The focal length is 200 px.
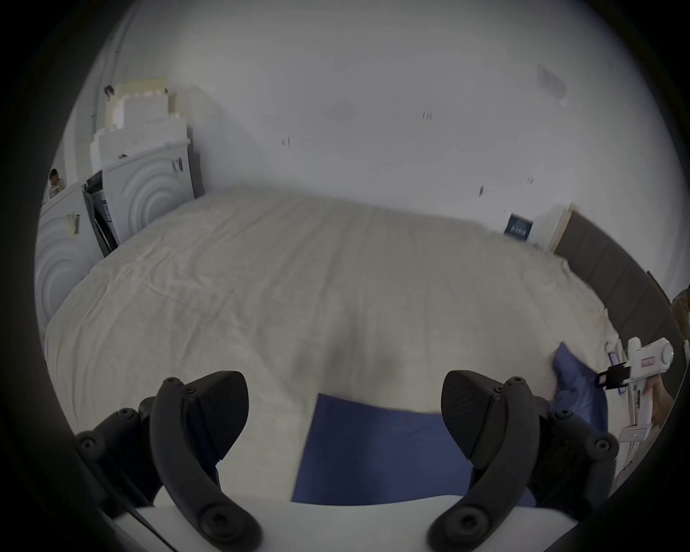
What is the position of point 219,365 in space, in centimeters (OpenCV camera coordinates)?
(-18.5, 13.0, 24.2)

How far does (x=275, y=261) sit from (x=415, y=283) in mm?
320

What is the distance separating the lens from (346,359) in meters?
0.279

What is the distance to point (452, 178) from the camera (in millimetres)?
793

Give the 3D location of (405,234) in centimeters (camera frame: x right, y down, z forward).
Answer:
(19.5, -14.0, 64.2)

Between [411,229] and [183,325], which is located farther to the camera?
[411,229]

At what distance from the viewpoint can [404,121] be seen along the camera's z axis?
0.693 meters

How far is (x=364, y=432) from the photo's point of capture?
20.0 centimetres

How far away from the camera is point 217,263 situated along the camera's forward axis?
0.421 meters

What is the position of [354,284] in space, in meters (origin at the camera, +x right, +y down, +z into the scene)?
(0.018, 0.016, 0.410)

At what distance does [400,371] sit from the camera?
269mm

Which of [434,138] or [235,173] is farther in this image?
[235,173]

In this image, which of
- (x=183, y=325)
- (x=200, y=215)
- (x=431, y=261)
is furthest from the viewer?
(x=200, y=215)

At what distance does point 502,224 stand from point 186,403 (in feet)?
4.049

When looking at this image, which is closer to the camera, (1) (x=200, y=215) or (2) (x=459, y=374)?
(2) (x=459, y=374)

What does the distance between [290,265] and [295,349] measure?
0.697 ft

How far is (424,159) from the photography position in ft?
2.541

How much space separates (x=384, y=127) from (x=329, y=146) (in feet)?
0.885

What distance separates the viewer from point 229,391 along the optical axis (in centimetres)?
7.4

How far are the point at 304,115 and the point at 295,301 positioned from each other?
0.889 m

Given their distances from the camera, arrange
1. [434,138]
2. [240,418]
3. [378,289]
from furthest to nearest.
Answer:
1. [434,138]
2. [378,289]
3. [240,418]

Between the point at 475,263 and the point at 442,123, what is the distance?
640mm

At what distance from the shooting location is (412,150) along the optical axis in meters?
0.763
